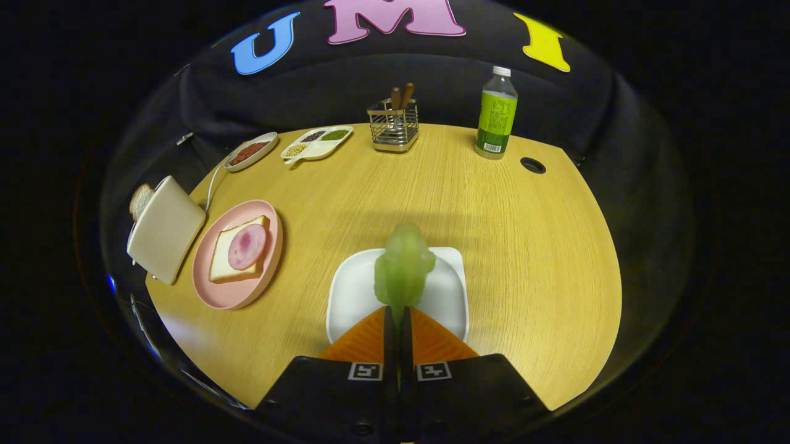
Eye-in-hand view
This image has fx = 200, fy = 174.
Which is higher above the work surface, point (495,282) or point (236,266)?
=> Point (236,266).
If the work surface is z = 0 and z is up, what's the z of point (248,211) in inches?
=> ~1.0 inches.
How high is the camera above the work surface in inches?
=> ~8.1 inches.
